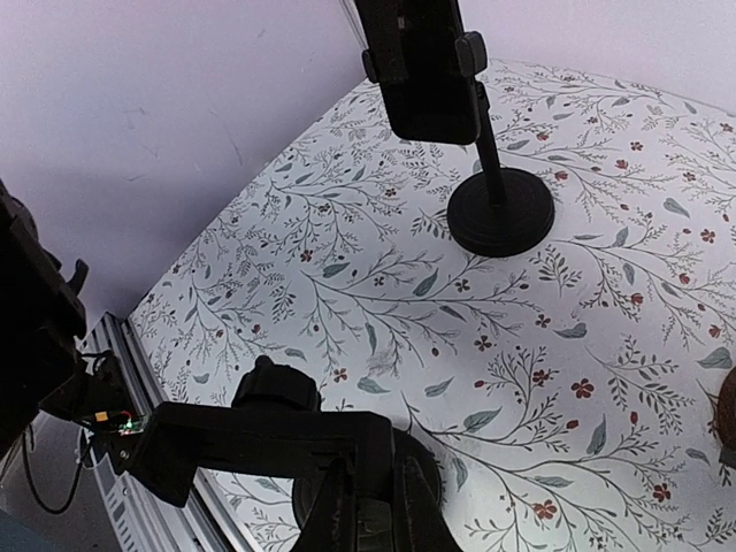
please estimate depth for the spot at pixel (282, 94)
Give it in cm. 66.6 centimeters
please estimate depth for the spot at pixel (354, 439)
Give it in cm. 8.9 centimeters
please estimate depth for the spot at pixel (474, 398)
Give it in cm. 29.4 centimeters
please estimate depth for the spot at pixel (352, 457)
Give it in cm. 9.3 centimeters
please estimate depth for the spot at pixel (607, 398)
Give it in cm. 24.9 centimeters
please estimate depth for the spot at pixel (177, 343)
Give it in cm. 46.9 centimeters
